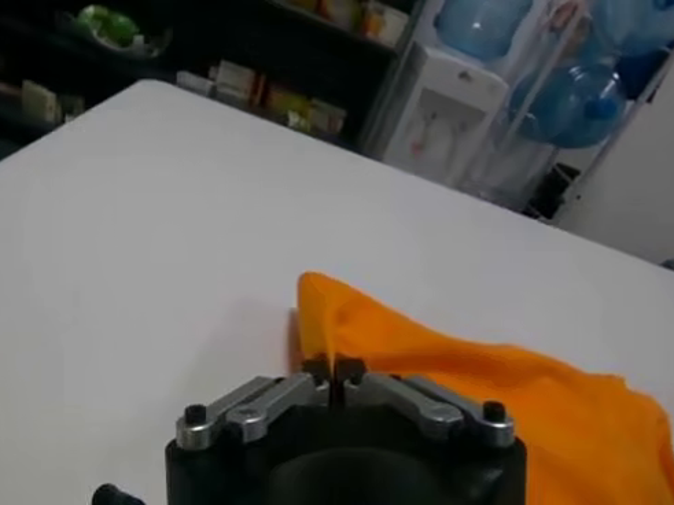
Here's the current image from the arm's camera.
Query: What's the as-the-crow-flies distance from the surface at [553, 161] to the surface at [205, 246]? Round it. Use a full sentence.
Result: The real-world distance between the surface at [553, 161] and the surface at [205, 246] is approximately 194 centimetres.
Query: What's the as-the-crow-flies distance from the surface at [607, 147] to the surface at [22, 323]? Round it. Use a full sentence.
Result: The real-world distance between the surface at [607, 147] and the surface at [22, 323] is approximately 180 centimetres.
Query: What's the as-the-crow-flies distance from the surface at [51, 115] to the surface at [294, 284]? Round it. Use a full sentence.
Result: The real-world distance between the surface at [51, 115] and the surface at [294, 284] is approximately 181 centimetres.
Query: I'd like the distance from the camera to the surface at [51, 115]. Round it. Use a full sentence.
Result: The camera is separated from the surface at [51, 115] by 168 centimetres.
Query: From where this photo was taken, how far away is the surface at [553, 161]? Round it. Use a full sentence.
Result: The surface at [553, 161] has a depth from the camera of 195 centimetres.
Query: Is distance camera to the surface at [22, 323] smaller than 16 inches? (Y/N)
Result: Y
